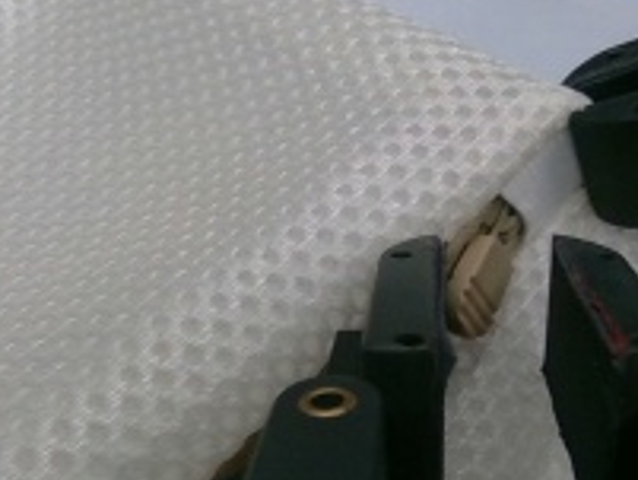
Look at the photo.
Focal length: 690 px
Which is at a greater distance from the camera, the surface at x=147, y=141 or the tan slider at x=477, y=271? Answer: surface at x=147, y=141
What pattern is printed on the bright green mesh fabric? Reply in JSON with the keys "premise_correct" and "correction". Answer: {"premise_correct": false, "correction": "The mesh fabric is white, not bright green, and its texture comes from small holes rather than a print."}
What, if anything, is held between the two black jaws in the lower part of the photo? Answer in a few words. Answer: Nothing; the jaws are open.
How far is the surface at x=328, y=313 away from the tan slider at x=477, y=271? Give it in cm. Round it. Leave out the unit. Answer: 3
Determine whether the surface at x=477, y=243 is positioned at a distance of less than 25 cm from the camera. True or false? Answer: True.
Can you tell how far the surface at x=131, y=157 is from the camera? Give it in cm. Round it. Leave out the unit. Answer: 16
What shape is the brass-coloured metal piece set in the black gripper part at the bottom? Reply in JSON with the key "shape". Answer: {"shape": "ring"}
